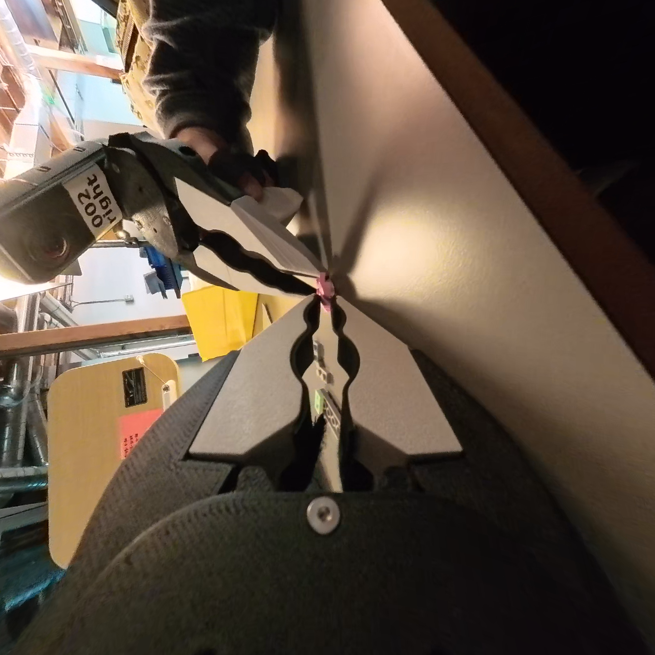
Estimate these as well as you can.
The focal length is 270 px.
> Of pixel (40, 315) and pixel (411, 245), which one is farther from the camera?
That would be pixel (40, 315).
> Quick one: pixel (354, 55) or pixel (512, 53), which is farther out from the camera?
The farther one is pixel (354, 55).
> Say which is nearer to the lens: pixel (348, 307) or pixel (268, 381).
Pixel (268, 381) is nearer.
> Depth estimate for pixel (400, 519), please.
0.050 m from the camera.
